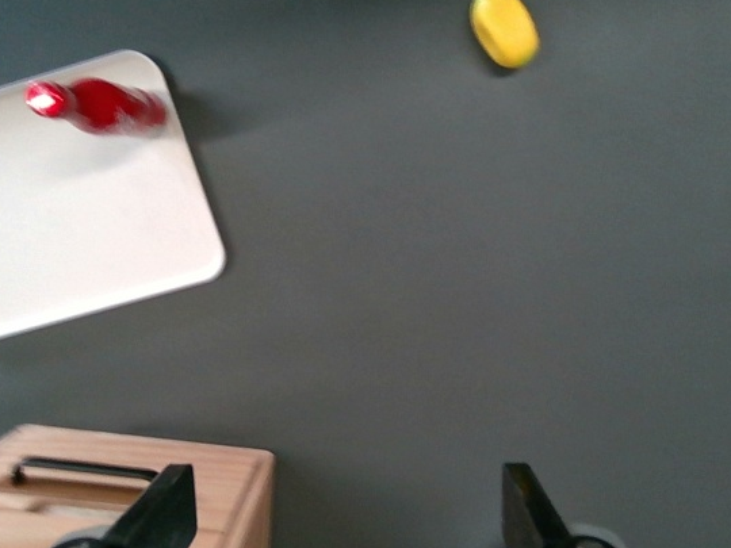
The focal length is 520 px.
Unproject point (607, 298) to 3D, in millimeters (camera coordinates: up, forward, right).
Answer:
(-30, 623, 292)

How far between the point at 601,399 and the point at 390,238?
340mm

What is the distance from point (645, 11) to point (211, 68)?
0.47 metres

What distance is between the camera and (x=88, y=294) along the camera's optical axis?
627mm

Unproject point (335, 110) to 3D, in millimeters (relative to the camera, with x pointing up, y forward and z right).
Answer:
(181, 585, -33)

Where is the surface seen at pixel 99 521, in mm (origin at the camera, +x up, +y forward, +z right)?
(-235, 486, -252)

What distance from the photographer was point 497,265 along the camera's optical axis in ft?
2.02

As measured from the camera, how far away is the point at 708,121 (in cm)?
57.5

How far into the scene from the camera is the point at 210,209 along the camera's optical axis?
1.993 ft

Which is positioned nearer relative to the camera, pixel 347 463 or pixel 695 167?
pixel 695 167

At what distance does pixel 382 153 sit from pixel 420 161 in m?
0.04

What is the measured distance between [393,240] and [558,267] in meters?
0.20

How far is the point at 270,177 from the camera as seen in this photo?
60.1 centimetres

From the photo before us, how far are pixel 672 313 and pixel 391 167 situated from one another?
385 millimetres

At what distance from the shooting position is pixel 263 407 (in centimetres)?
65.7

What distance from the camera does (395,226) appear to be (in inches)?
23.94

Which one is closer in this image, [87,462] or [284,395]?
[87,462]

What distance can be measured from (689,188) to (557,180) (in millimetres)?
155

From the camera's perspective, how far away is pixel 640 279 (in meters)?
0.62

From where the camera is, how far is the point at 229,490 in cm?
55.3

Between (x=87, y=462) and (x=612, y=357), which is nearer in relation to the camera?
(x=87, y=462)
